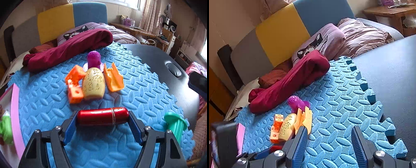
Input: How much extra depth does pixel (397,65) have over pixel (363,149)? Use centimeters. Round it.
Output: 21cm
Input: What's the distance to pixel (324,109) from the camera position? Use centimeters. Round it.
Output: 28cm
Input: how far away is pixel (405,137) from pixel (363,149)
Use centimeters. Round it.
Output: 14cm
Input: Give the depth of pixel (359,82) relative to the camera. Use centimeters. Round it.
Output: 29cm
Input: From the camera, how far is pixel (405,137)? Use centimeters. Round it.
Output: 15cm
